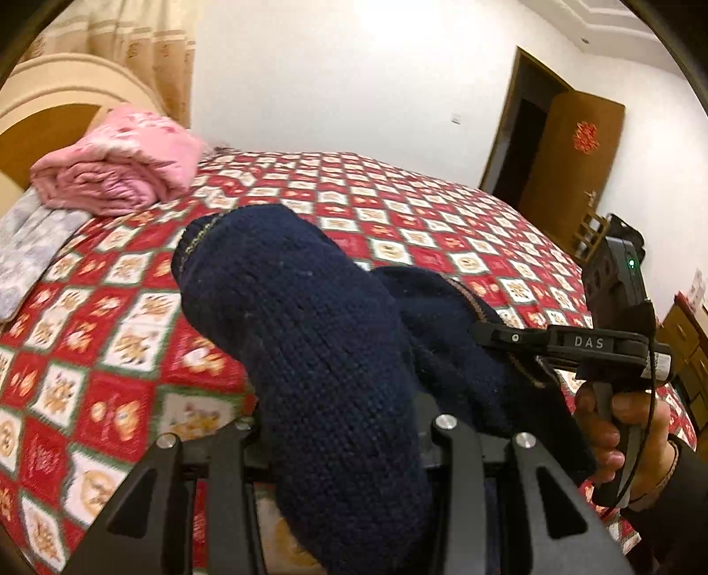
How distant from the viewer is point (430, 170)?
2.134 meters

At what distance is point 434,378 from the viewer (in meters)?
0.143

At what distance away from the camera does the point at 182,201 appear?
545 millimetres

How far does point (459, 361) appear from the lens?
0.158 meters

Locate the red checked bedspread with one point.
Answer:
(109,345)

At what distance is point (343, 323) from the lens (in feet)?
0.253

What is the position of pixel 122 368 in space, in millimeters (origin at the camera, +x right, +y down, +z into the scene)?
(-251, 84, 205)

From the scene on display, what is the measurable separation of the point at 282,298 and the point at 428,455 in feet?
0.211

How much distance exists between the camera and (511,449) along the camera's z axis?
0.198 ft

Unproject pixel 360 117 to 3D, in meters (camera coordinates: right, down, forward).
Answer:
(0.059, -1.285, 1.774)

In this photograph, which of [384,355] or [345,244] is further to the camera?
[345,244]

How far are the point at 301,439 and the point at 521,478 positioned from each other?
5.9 cm

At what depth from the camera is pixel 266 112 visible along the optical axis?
1.580 m

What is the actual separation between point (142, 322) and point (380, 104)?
83.04 inches

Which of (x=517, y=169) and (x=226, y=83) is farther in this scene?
(x=517, y=169)

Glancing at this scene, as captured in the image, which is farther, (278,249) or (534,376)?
(534,376)

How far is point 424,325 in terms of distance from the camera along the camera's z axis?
174 mm

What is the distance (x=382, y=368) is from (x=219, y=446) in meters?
0.052
